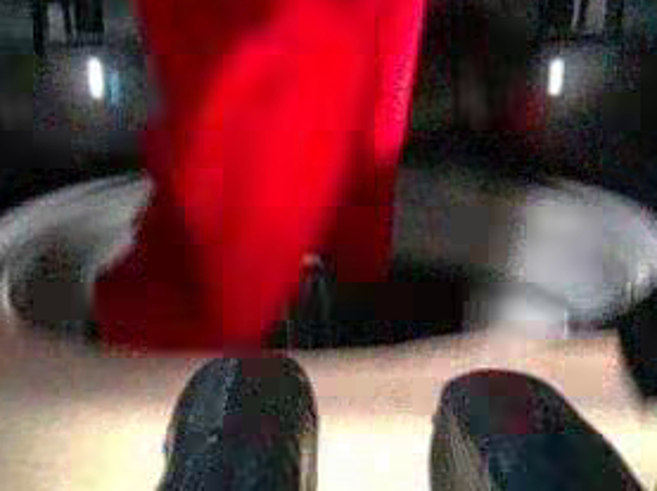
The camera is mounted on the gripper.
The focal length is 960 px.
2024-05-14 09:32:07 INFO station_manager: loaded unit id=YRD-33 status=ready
depth from camera for the spot at (254, 281)
Report lengths in inches. Looking through the camera, the spot at (254, 281) is about 19.1 inches away.
How far into the scene is the spot at (655, 22), counting from the camera in inches? In this image, the depth of the spot at (655, 22) is roughly 25.3 inches.
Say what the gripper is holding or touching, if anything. The gripper's two dark fingers are apart and don't clearly hold anything.
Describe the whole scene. A blurry, bright red piece of what looks like cloth hangs down in the middle of the view, in front of a round, shiny, metallic-looking rim. Two dark gripper fingers point up from the bottom edge over a pale surface. The background is dark, with a small bright light on each side.
The spot at (288, 383) and the red cloth garment at (264, 39): distance in inches? Measured in 3D, the distance from the spot at (288, 383) to the red cloth garment at (264, 39) is 14.5 inches.
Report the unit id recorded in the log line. YRD-33
Where along the depth axis is the red cloth garment at (264, 39), counting from the camera in inches? The camera sees the red cloth garment at (264, 39) at a depth of 17.5 inches.
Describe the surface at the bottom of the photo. It is a pale, cream or beige surface, brightly lit near the bottom edge.
